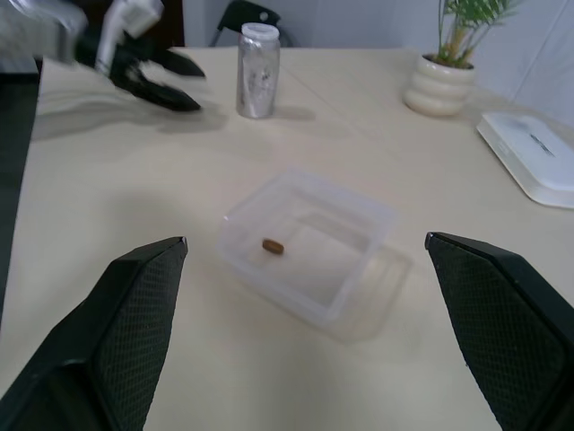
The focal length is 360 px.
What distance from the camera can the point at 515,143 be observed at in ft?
1.568

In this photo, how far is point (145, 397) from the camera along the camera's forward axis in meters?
0.071

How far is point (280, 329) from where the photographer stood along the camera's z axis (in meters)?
0.240

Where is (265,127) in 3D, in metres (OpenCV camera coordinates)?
(-0.020, -0.111, 0.477)

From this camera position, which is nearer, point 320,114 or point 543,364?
point 543,364

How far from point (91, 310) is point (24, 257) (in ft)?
0.856

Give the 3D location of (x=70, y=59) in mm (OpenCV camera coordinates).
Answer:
(-228, -164, 385)

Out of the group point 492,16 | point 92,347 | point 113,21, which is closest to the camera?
point 92,347

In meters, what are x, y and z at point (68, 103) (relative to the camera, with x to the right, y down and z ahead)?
(-0.270, -0.137, 0.454)

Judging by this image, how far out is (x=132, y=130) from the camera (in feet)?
1.384

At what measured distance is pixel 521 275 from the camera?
0.227 ft

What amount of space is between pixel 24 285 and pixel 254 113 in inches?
13.38

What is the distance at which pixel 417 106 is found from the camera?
0.591 metres

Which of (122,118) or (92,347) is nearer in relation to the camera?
(92,347)

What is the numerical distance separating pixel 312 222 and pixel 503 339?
26.2 cm

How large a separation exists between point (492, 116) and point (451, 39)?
0.141 m

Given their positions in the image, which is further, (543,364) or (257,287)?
(257,287)

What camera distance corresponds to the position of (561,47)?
2.139 feet

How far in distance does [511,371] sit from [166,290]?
0.075 m

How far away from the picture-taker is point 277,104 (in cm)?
54.7

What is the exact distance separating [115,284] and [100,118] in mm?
432

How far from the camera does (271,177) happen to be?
0.379m

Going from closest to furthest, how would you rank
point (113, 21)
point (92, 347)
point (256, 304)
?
point (92, 347) < point (256, 304) < point (113, 21)
